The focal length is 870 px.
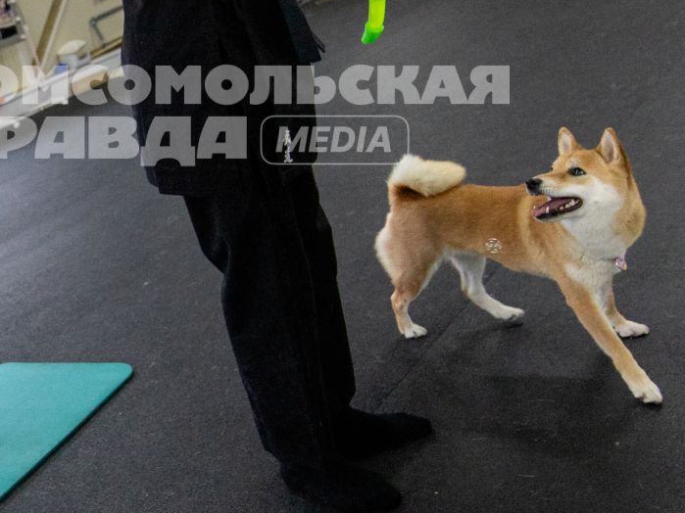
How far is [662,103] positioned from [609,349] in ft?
7.15

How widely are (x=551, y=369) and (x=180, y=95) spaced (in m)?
1.31

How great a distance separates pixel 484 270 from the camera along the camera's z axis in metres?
2.77

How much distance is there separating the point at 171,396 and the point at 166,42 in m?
1.46

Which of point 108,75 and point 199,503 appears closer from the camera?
point 199,503

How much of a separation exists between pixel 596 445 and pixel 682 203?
125 centimetres

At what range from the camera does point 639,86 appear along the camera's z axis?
168 inches

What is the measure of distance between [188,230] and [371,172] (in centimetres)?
97

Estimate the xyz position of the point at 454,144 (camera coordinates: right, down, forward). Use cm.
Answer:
(50, -56, 439)

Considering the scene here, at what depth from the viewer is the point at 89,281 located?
378cm

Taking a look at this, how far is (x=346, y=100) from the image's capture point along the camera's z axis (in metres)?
6.22

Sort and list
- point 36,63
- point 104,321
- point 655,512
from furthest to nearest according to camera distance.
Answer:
point 36,63
point 104,321
point 655,512

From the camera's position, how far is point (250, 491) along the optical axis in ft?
6.99

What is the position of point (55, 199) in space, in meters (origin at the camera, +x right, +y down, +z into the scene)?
(-1.84, -0.35, 5.35)

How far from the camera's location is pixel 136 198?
4.97 m

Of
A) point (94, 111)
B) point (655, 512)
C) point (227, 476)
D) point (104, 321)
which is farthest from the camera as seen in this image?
point (94, 111)

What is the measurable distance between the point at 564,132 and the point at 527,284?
87 cm

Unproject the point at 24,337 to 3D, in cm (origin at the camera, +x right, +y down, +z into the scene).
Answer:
(-125, 33, 333)

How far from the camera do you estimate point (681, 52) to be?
15.0 feet

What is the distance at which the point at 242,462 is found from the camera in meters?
2.25

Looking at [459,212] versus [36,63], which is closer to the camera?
[459,212]

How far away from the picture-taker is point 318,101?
20.7 ft

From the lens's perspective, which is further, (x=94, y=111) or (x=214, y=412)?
(x=94, y=111)
